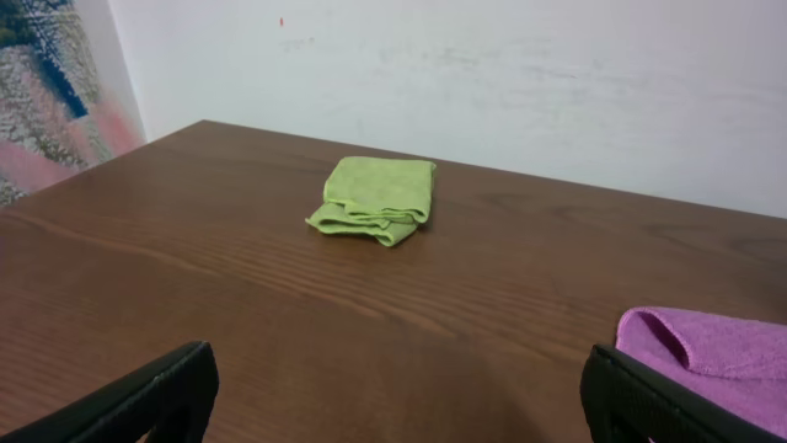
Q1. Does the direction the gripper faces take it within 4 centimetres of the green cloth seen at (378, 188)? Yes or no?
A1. No.

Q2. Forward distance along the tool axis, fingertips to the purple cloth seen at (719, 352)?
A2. Approximately 16.4 centimetres.

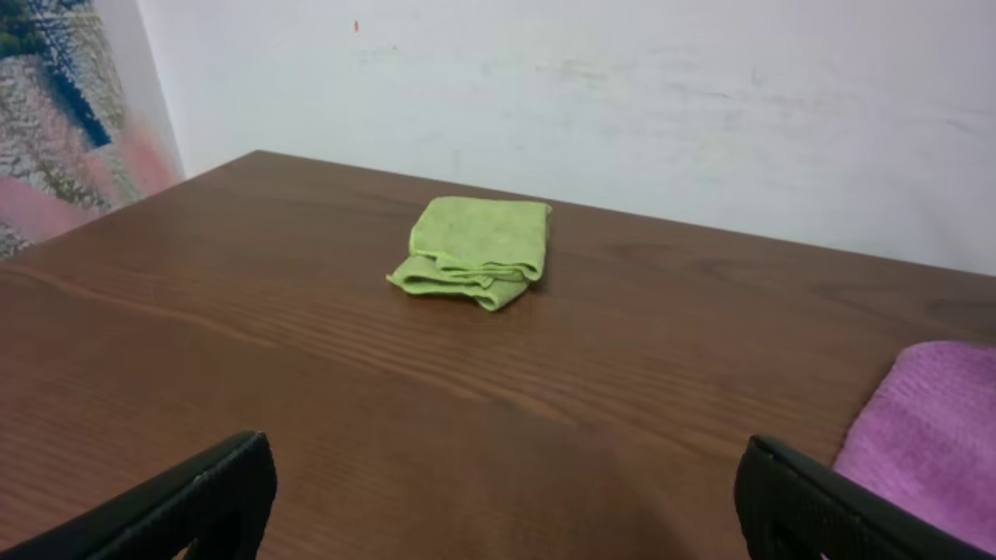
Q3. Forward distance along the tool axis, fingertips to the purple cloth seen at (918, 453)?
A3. Approximately 16.9 centimetres.

